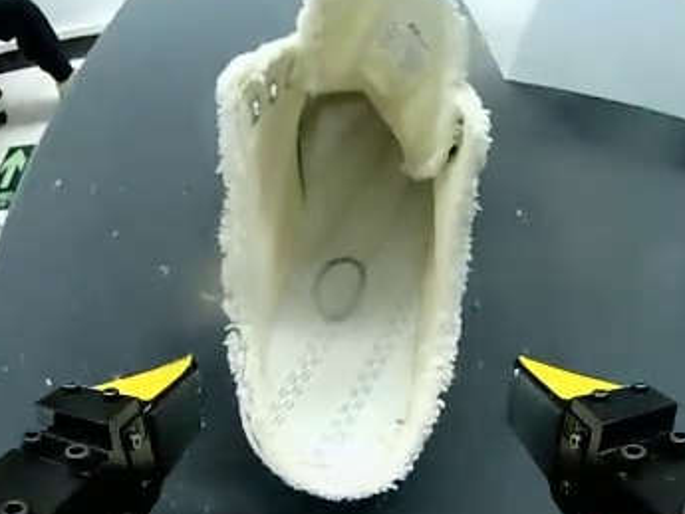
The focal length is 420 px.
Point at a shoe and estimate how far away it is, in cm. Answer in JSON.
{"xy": [350, 118], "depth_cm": 25.1}
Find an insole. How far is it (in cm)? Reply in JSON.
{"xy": [346, 320], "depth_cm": 17.7}
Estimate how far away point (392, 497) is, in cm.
14.5
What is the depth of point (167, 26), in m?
0.315
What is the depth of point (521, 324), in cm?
19.8
